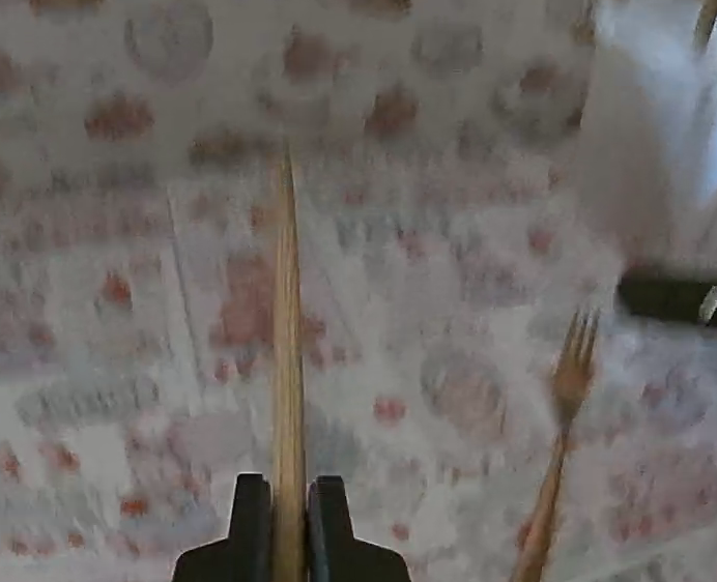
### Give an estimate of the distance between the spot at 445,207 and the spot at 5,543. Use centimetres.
22.0cm

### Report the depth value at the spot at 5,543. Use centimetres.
14.2cm

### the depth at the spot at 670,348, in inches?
9.2in

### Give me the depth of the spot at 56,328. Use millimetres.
202mm

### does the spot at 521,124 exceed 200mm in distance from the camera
Yep

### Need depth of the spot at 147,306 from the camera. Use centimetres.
21.6cm

